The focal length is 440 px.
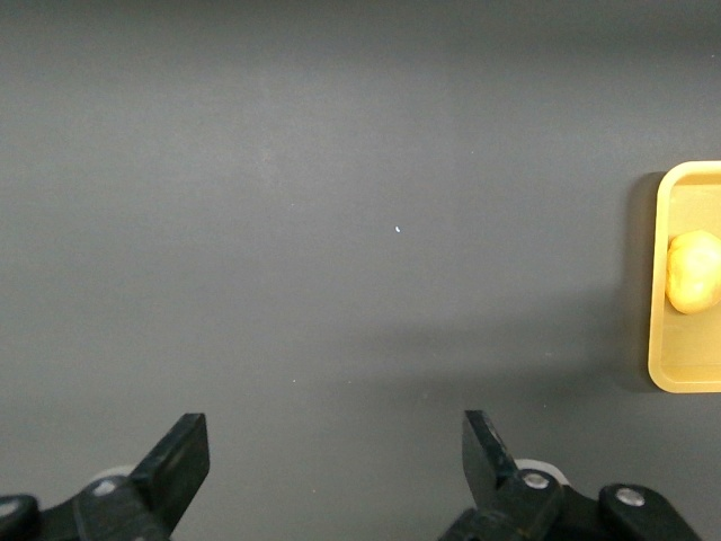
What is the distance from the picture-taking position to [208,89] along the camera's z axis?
0.489m

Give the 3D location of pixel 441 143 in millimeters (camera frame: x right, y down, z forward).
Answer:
(88, -150, 497)

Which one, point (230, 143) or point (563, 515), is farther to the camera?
point (230, 143)

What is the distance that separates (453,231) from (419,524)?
1.217ft

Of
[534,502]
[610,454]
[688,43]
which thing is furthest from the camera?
[610,454]

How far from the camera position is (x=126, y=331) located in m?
0.520

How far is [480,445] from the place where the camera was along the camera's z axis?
4.93 inches

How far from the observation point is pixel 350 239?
50.9 centimetres

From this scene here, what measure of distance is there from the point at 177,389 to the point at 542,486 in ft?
1.681

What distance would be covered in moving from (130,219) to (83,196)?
5.9cm

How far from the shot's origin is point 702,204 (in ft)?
1.644

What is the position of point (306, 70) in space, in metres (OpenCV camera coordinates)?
(-0.064, -0.230, 0.487)

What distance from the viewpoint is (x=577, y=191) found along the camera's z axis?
1.652 feet

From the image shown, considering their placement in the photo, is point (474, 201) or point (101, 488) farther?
point (474, 201)

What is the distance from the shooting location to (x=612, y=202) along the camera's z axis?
0.505 m

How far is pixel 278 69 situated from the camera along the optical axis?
48.7 cm

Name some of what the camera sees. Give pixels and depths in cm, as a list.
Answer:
- potato (694,271): 47.1 cm
